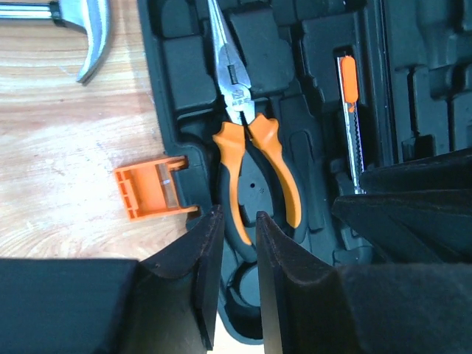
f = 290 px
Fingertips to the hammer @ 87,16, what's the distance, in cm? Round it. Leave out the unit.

14

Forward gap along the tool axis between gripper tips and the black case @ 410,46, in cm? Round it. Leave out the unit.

14

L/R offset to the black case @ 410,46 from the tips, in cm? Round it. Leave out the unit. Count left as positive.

-13

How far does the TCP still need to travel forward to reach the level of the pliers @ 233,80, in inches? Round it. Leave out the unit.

3

